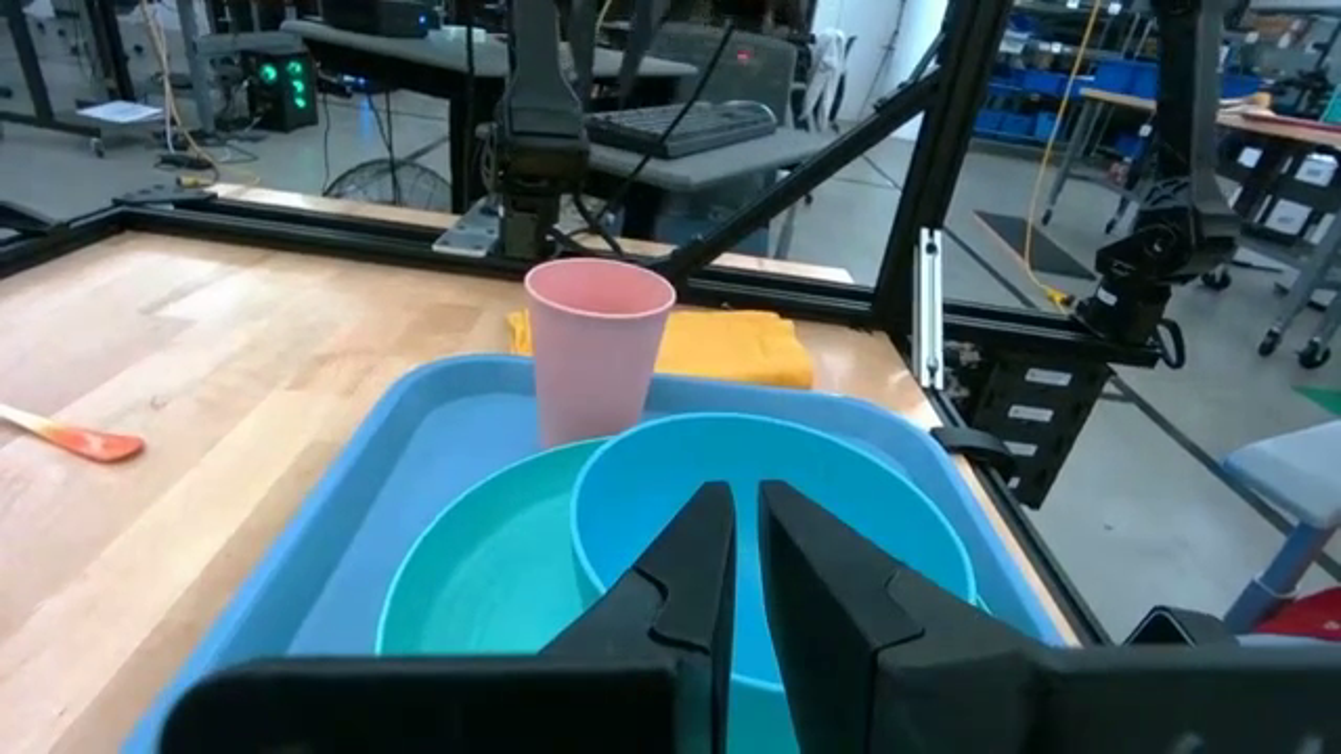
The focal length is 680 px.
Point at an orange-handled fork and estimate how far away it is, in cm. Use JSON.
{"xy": [105, 447], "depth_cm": 35.8}
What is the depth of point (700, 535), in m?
0.084
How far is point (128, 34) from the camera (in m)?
3.638
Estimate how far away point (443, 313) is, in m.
0.568
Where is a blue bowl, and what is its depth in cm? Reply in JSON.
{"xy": [682, 451], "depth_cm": 30.7}
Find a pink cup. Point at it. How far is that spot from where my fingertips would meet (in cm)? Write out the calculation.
Where the fingertips would meet: pixel (738, 502), depth ≈ 11.0 cm
Pink cup: pixel (608, 290), depth ≈ 40.2 cm
Forward = object depth - fingertip depth = 40.2 - 11.0 = 29.2 cm
Right of the fingertips ≈ -5.0 cm
Down from the fingertips ≈ -7.4 cm
Total distance = √(forward² + right² + down²) = √(29.2² + (-5.0)² + (-7.4)²) = 30.5 cm
